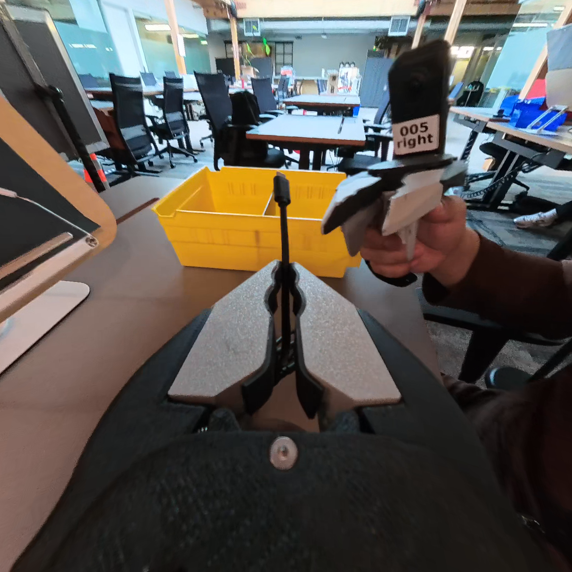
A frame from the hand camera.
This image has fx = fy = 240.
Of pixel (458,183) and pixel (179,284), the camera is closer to pixel (458,183).
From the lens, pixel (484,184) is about 117.7 inches away.
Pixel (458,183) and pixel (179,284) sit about 13.9 inches from each other.
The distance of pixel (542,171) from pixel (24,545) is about 220.0 inches.
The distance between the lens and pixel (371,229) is 9.4 inches.
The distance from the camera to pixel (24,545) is 6.3 inches.
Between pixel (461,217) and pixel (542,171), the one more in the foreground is pixel (461,217).
